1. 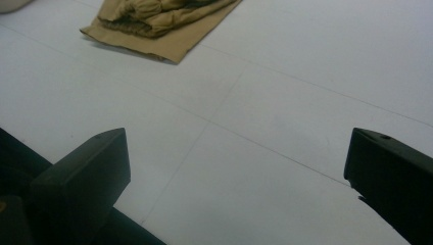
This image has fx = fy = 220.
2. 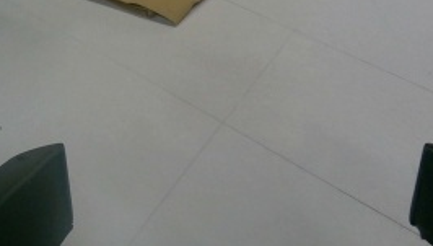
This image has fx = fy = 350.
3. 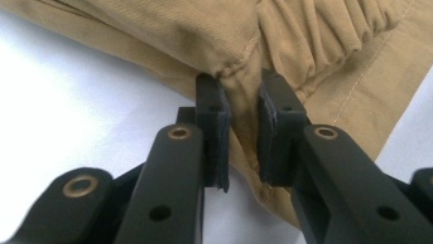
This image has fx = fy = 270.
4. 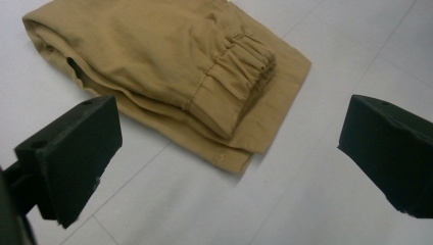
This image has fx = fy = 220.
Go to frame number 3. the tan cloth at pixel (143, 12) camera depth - 0.072 m
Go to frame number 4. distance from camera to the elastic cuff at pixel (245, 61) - 0.173 m
